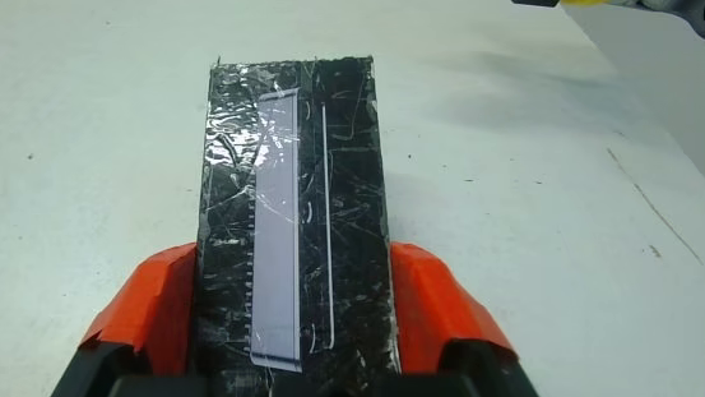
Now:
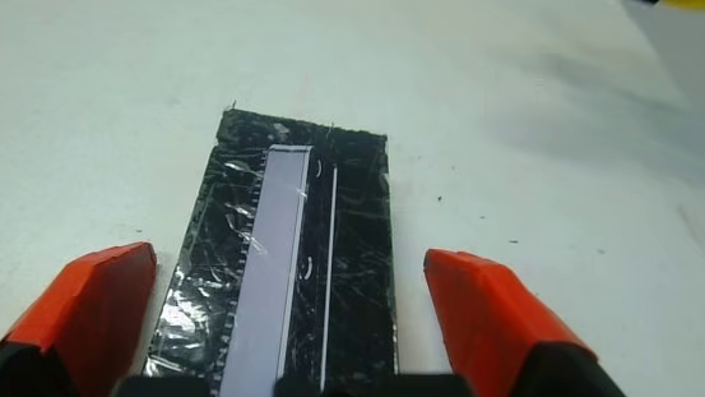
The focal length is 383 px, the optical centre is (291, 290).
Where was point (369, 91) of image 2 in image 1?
hidden
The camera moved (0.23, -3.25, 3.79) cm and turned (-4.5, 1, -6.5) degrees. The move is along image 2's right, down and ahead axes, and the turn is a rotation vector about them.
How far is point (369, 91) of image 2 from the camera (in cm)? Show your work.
In image 1: hidden, so can't triangulate
Estimated depth ≈ 20.1 cm
